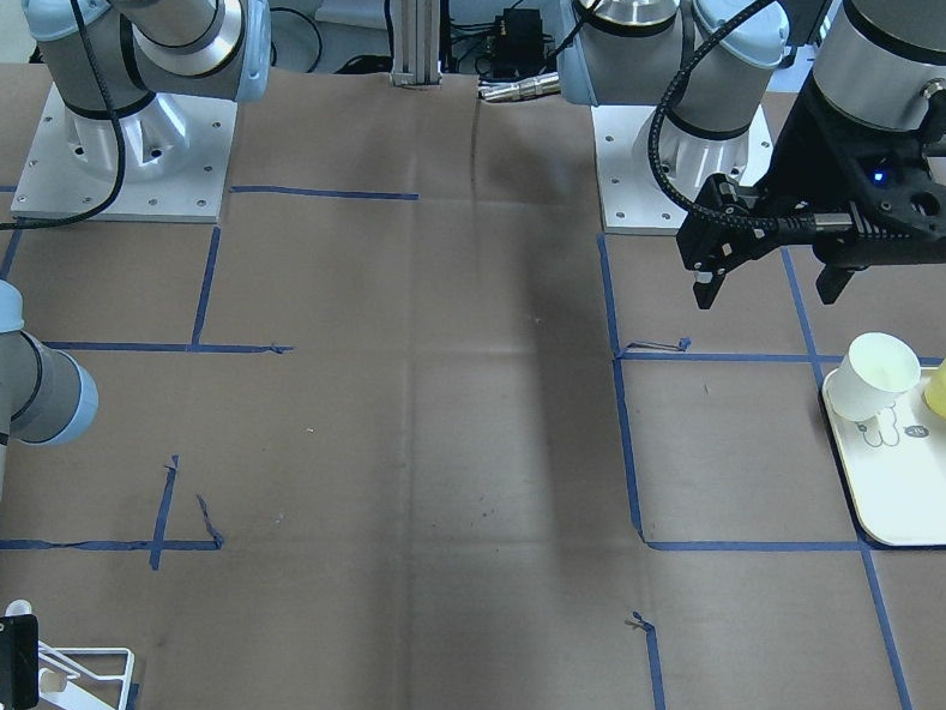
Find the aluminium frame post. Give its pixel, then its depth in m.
(415, 7), 1.090 m
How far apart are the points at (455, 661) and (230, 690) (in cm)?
21.0
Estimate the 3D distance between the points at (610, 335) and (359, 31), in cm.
168.7
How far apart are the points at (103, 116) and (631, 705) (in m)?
0.892
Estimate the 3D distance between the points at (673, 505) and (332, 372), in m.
0.406
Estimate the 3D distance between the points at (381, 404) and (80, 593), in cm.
35.7
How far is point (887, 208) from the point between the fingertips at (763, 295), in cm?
18.2
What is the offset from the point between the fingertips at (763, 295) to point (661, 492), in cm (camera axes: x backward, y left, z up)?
-30.1, 0.6, -16.6
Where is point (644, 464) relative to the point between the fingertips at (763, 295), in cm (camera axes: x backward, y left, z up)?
-31.5, 2.1, -13.7
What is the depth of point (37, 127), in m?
1.109
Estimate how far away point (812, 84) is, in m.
0.449
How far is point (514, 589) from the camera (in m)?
0.835
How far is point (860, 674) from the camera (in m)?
0.809
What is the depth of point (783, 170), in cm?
48.6
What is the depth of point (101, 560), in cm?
82.9
